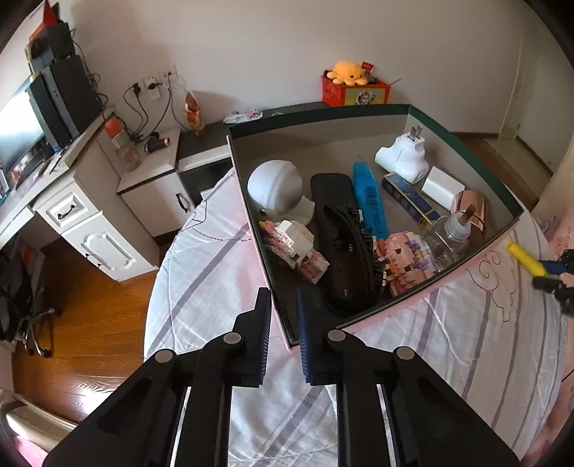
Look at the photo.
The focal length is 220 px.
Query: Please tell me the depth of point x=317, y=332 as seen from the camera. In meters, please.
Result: I'd estimate 0.083 m.
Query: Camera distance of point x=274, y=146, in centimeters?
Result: Somewhere near 26.9 cm.
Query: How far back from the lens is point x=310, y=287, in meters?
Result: It's roughly 0.167 m from the lens.
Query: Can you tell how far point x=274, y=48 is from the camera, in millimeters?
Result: Somewhere near 825 mm.
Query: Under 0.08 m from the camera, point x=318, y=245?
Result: Nope.
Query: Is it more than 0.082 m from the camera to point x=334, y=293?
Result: Yep.
